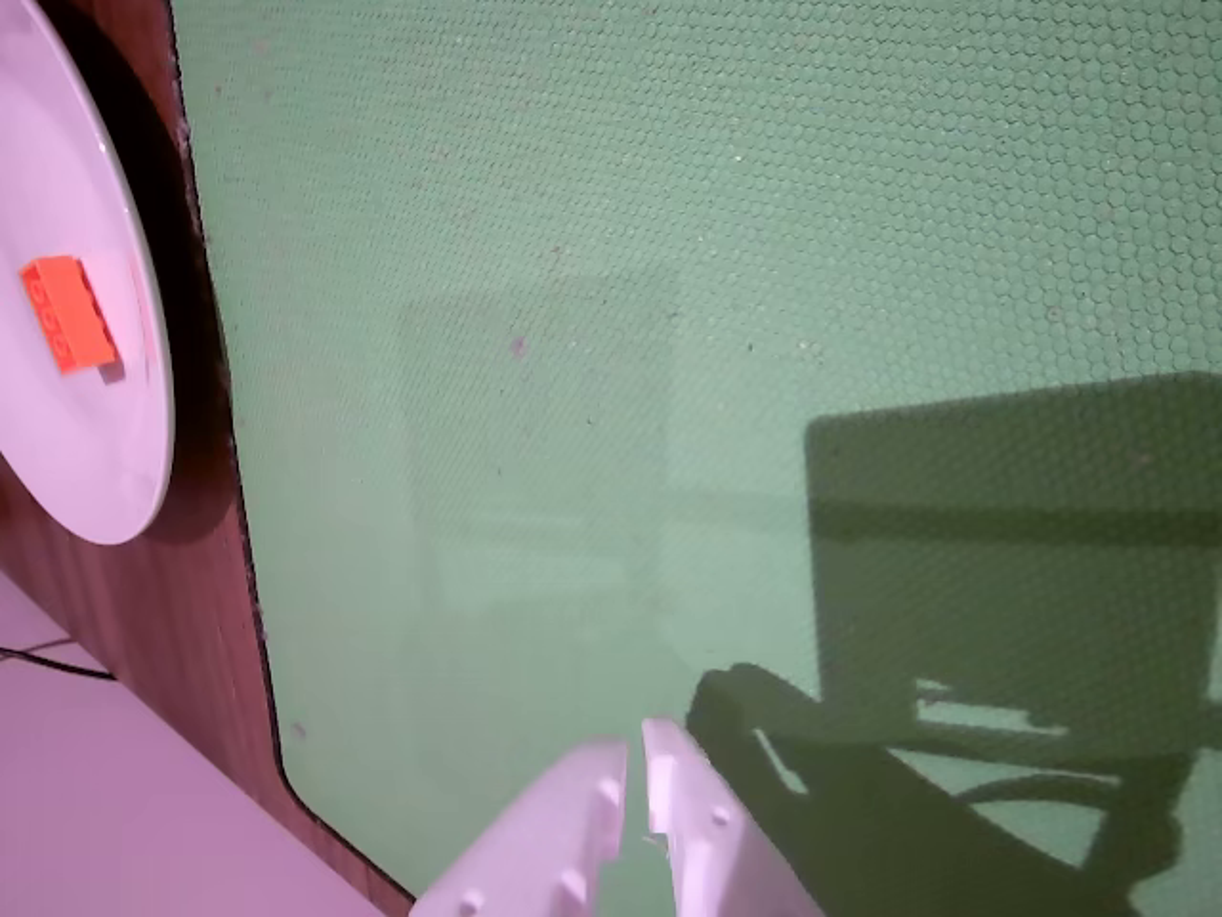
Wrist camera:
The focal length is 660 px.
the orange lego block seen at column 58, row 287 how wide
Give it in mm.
19 mm
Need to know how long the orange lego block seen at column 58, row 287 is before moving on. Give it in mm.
36 mm
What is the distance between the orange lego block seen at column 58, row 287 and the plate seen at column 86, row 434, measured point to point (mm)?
69 mm
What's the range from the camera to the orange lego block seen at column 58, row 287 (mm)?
214 mm
